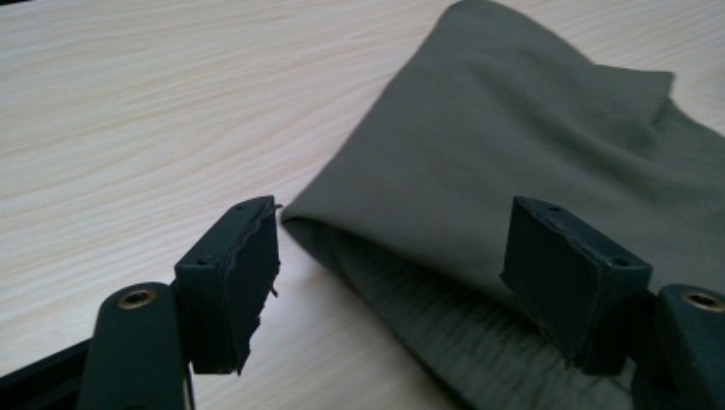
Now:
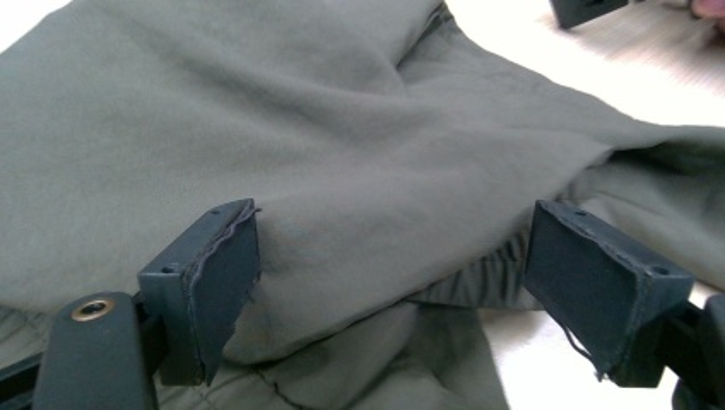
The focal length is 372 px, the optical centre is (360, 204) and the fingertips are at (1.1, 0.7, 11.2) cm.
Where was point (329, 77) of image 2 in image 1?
[609, 139]
